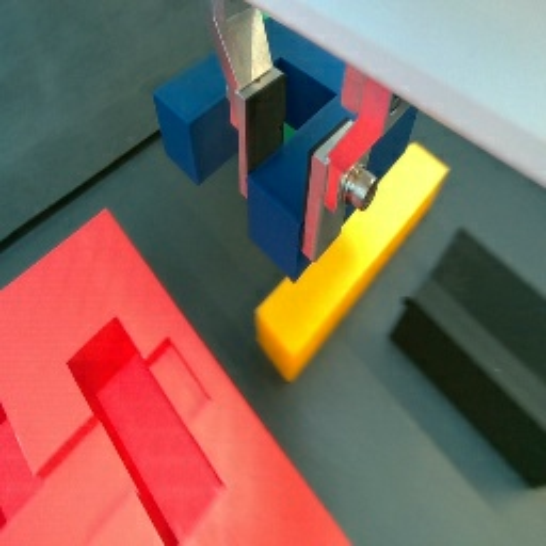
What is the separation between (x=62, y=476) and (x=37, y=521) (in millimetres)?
18

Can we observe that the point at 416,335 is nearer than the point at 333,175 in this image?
No

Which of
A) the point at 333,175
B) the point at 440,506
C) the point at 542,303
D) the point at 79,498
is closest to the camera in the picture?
the point at 333,175

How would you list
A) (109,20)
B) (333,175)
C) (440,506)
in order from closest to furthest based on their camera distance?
(333,175) → (440,506) → (109,20)

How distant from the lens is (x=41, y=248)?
293 millimetres

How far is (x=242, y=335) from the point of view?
26.5 cm

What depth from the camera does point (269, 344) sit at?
24.2cm

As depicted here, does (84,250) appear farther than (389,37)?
Yes

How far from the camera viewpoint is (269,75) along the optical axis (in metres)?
0.14

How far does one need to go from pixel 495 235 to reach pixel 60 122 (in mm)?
414

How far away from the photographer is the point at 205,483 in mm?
213

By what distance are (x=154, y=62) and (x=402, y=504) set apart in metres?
0.37

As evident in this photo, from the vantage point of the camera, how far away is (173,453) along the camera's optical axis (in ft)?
0.72

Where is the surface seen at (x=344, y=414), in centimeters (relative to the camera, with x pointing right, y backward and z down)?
(5.6, -24.2, 7.6)

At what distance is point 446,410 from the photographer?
24.5 cm

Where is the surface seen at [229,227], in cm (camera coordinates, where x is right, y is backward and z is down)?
(-3.4, -31.0, -3.4)

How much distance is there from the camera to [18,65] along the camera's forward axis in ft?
0.92

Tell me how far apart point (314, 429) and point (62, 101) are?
305 millimetres

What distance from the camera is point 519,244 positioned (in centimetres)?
31.2

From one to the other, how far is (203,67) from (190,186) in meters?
0.15

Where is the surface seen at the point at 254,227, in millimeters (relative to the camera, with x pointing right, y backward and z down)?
(-6, -164, -18)

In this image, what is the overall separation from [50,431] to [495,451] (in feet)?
0.94

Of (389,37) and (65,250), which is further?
(65,250)
